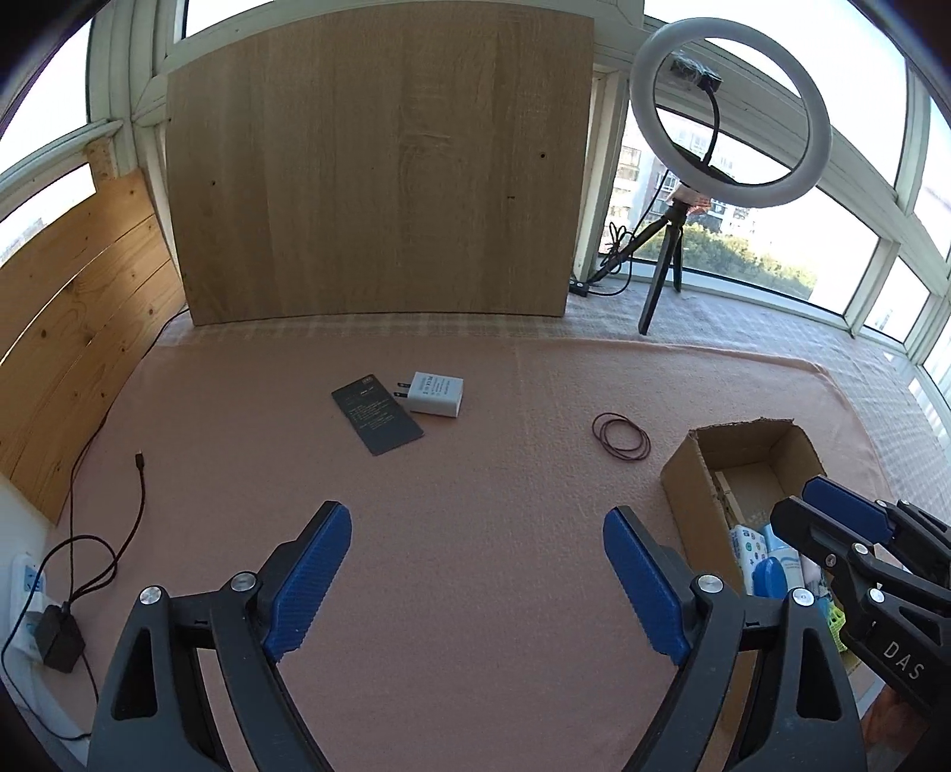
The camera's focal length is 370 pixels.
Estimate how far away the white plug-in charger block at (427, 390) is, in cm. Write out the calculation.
True size ≈ 3.8 cm
Edges: (425, 413), (430, 374)
Size in the image = √((430 − 425)² + (413 − 374)²) = 39 px
Depth = focal length × true size / size in the image = 370 × 3.8 / 39 = 36.1 cm
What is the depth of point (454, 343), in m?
0.417
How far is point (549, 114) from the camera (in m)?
0.307
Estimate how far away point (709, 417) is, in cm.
35.9
